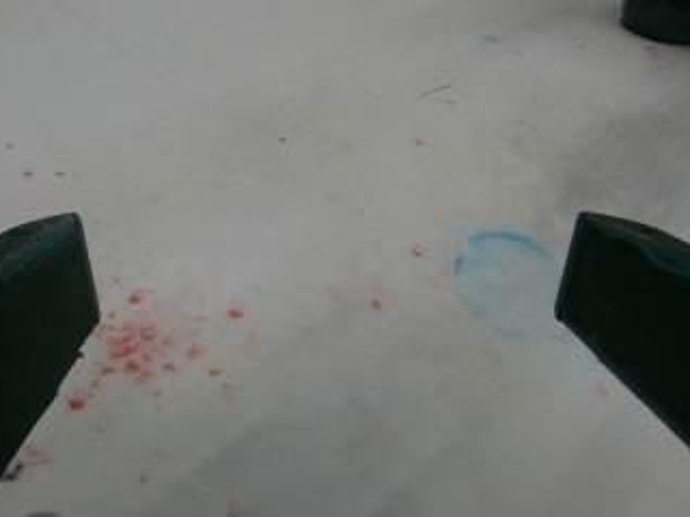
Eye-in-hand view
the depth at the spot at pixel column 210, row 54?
262 millimeters
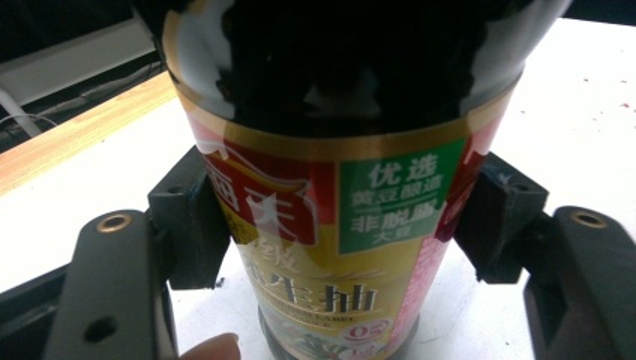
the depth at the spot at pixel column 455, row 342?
141 millimeters
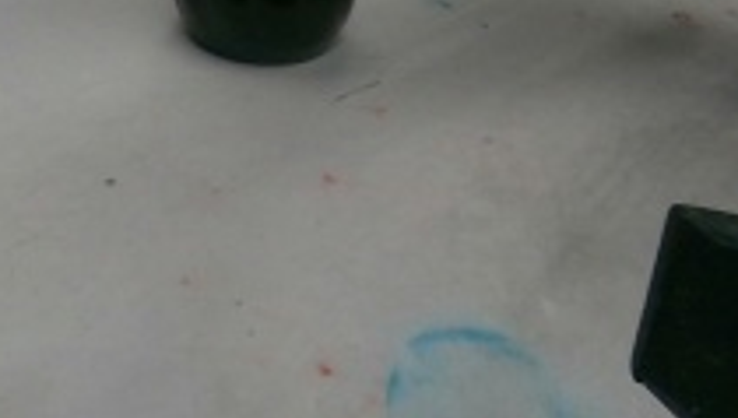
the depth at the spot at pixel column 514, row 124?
271 millimeters
